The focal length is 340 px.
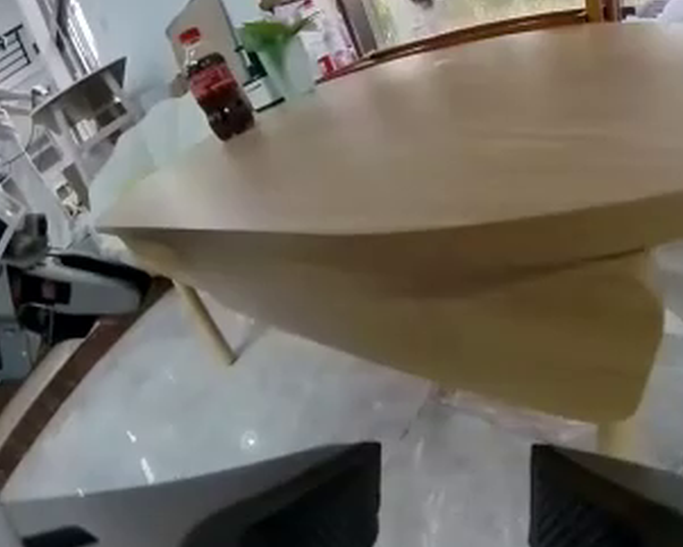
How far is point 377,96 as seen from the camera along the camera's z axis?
0.931 feet

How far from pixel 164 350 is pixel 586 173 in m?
1.271

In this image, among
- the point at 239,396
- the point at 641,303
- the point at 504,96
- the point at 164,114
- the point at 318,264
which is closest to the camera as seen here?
the point at 641,303

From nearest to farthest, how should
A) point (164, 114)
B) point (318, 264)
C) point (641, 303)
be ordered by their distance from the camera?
1. point (641, 303)
2. point (318, 264)
3. point (164, 114)

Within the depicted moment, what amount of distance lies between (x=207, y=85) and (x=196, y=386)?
0.726m

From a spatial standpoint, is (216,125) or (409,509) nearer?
(409,509)

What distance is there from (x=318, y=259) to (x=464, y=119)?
9.4 centimetres

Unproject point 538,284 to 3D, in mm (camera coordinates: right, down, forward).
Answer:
(56, 3, 87)

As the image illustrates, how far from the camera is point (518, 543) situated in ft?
1.049

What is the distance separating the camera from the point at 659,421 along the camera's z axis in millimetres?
311

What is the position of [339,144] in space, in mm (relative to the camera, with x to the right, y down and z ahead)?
(-4, -73, 192)

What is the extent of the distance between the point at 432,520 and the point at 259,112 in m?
0.789

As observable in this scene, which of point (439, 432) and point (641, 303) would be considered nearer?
point (641, 303)

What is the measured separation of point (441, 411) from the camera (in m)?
0.519

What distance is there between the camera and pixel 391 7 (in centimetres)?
126.4

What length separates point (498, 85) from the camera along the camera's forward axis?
17.6 centimetres

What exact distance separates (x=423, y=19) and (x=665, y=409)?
1.585m

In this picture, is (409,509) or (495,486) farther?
(409,509)

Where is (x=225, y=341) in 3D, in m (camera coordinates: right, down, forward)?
(-0.289, 0.164, 0.871)

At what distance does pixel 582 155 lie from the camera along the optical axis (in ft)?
0.261

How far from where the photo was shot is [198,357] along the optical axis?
99.7 centimetres

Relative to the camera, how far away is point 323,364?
73.6cm

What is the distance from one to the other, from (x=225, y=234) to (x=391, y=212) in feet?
0.297
